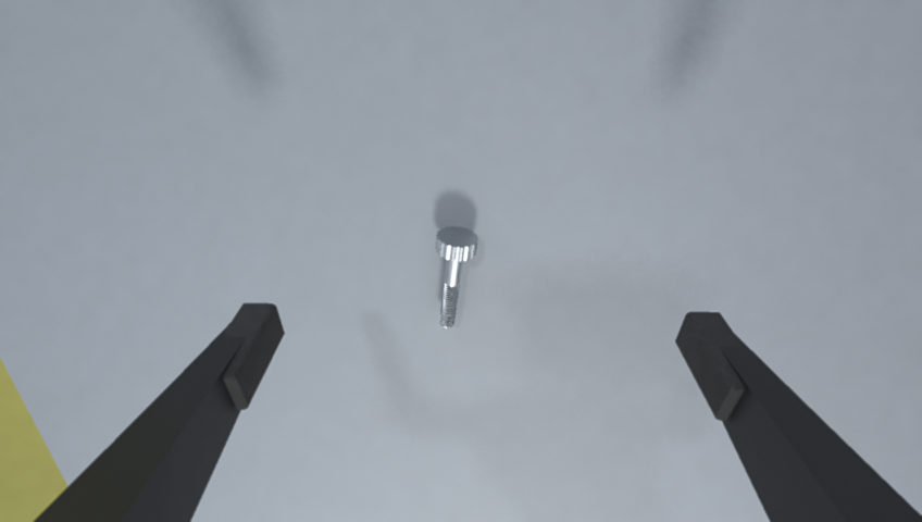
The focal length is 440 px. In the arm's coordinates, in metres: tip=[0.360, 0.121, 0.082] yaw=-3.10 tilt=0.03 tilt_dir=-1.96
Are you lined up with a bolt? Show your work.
Bolt: at (455, 251)
Going straight down, the gripper lands at: (475, 226)
Error right in the picture ≈ -0.007 m
Error up in the picture ≈ -0.002 m
Picture right, in the arm's axes = (cos(yaw), sin(yaw)) = (cos(-3.10), sin(-3.10)) = (-0.999, -0.042)
Picture up, in the arm's axes = (-sin(yaw), cos(yaw)) = (0.042, -0.999)
Move = error right × picture right + error up × picture up = -0.007 × (-0.999, -0.042) + (-0.002) × (0.042, -0.999) = (0.007, 0.002) m
Goal = tip + move = (0.360, 0.121) + (0.007, 0.002) = (0.367, 0.123) m
Length of the move = √(0.007² + 0.002²) = 0.007 m
Lined up (within 0.02 m)? 0.007 < 0.02, so yes
